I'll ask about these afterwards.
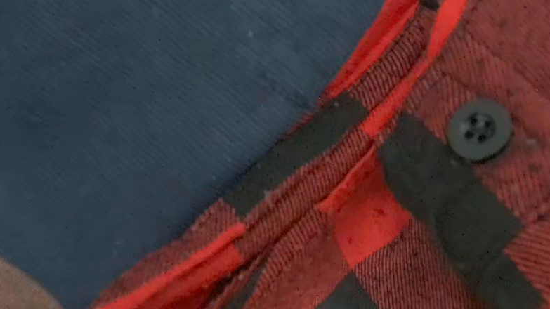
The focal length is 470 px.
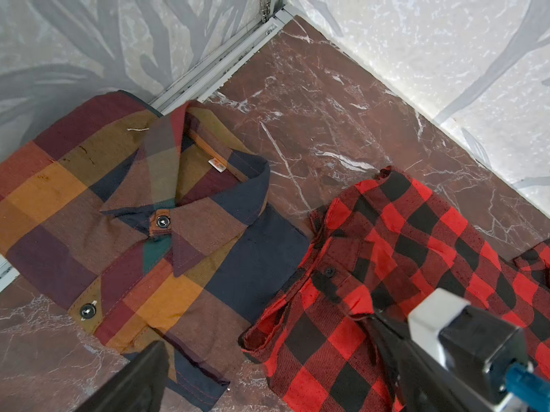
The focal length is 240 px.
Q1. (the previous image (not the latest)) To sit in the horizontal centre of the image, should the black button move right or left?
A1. left

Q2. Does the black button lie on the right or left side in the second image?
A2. left

